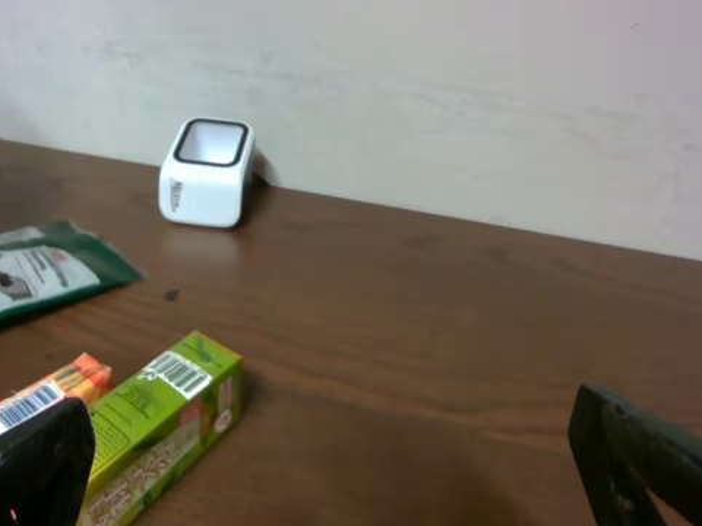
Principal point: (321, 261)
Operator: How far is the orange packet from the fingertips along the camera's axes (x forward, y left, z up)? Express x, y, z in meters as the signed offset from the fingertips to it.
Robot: [0.147, 0.123, -0.026]
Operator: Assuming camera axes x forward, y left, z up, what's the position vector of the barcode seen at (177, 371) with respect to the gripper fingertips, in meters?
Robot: [0.155, 0.076, -0.024]
